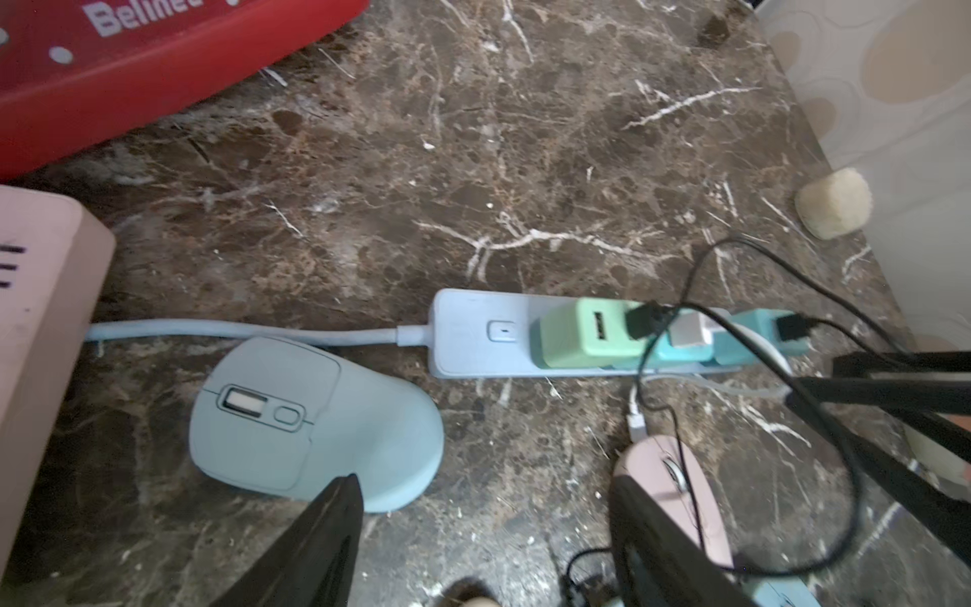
Along the camera's viewing axis, the power strip seen at (480, 323) is 7.3 inches out.
